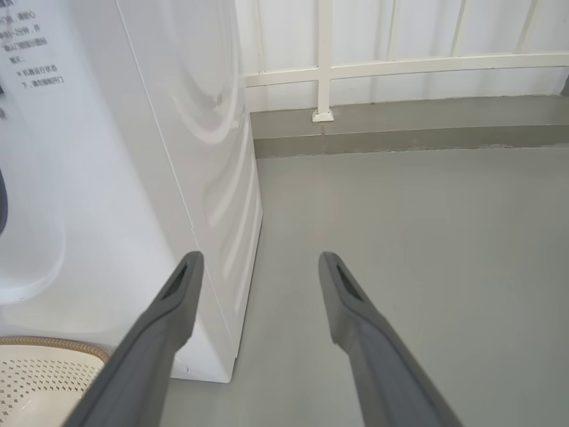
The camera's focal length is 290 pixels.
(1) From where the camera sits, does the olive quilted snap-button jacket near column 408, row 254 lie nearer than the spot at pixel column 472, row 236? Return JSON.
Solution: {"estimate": null}
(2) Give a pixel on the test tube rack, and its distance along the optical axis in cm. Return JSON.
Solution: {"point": null, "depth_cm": null}
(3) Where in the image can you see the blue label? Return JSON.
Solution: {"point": null}
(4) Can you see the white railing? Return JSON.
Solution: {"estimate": true}
